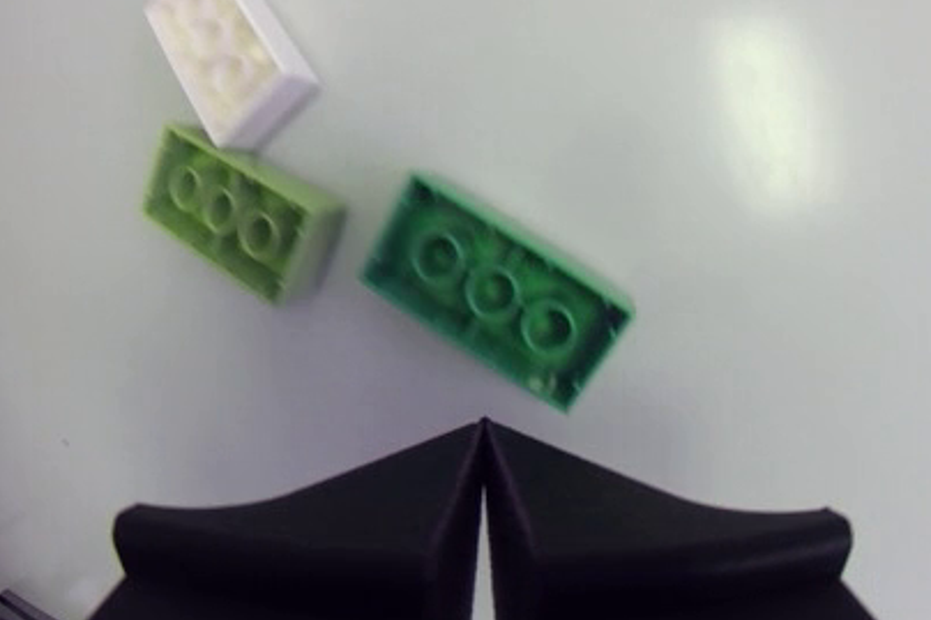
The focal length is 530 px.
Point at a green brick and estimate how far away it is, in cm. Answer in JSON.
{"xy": [462, 268], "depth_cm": 12.7}
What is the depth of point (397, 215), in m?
0.126
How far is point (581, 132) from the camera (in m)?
0.135
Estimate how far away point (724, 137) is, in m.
0.127
